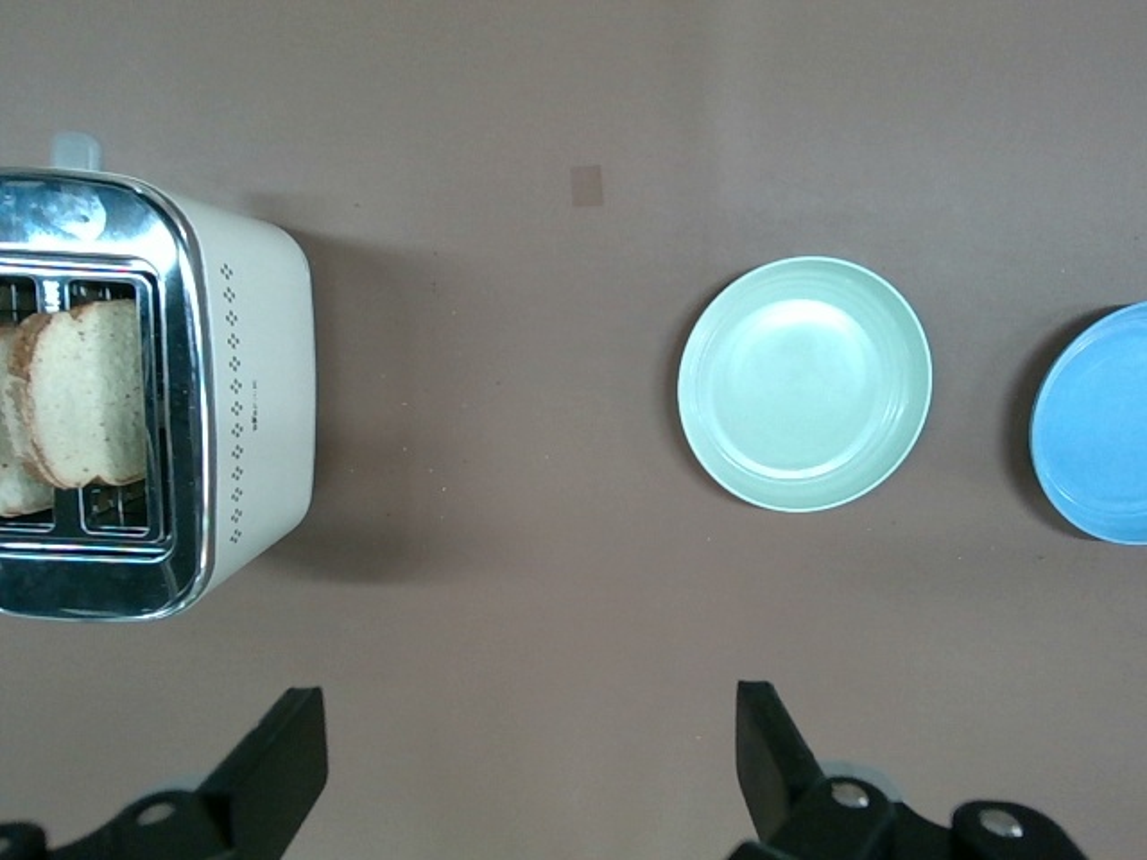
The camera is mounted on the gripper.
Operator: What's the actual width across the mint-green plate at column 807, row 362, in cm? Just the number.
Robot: 20.0
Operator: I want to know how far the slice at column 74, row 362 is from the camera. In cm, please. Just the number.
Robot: 35.7
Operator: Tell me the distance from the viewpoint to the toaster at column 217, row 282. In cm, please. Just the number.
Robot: 38.6
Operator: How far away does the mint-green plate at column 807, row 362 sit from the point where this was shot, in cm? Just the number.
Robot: 55.0
